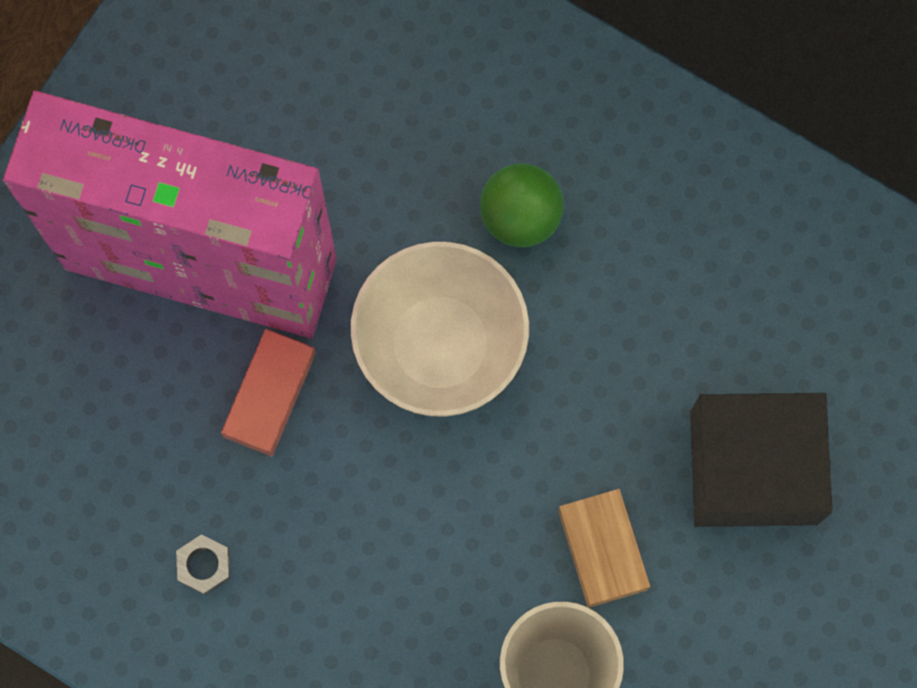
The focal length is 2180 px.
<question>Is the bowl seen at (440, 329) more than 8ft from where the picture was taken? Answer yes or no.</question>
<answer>No.</answer>
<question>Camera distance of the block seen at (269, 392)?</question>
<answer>Around 5ft.</answer>
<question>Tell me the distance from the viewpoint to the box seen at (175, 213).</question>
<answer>Around 4ft.</answer>
